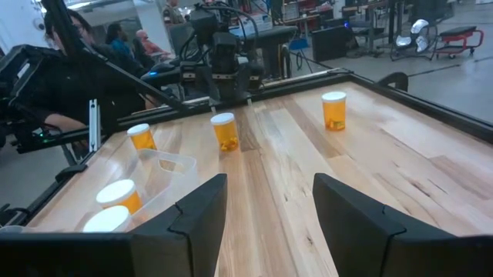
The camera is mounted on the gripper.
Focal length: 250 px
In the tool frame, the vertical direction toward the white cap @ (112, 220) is down.
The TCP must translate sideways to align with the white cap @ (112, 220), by 14.9cm left.
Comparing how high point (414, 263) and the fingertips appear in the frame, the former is lower.
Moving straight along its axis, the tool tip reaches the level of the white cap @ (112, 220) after 11.2cm.
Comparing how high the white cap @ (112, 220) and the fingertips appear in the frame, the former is lower.
